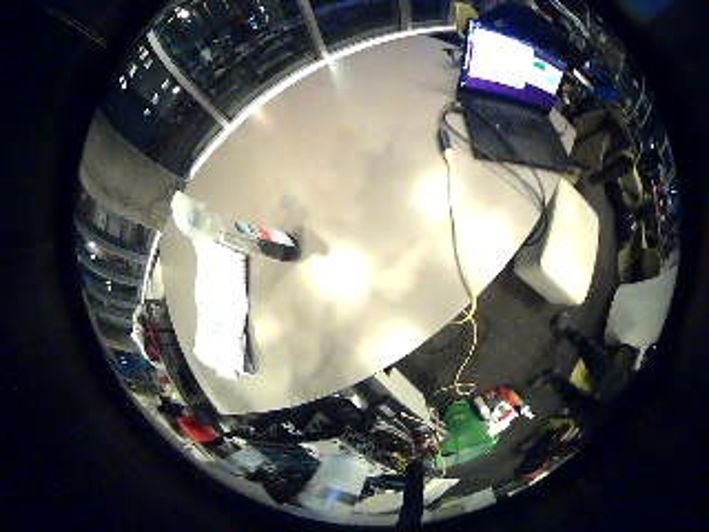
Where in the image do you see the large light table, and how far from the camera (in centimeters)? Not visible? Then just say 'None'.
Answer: (366, 189), 35 centimetres
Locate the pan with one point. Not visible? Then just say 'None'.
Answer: None
